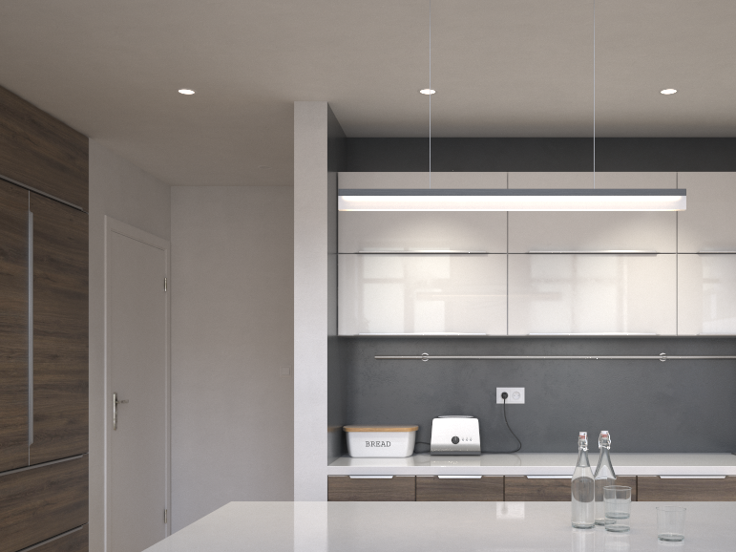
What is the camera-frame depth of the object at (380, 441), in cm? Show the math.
Edges: (346, 441), (415, 441)
True size across the view ≈ 34.6 cm
Size in the image = 415 - 346 = 69 px
Focal length ≈ 850 px
Distance = focal length * true size / size in the image = 850 * 34.6 / 69 = 426.2 cm
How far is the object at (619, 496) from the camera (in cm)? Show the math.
Edges: (572, 509), (684, 509)
True size across the view ≈ 30.4 cm
Size in the image = 684 - 572 = 112 px
Distance = focal length * true size / size in the image = 850 * 30.4 / 112 = 230.7 cm
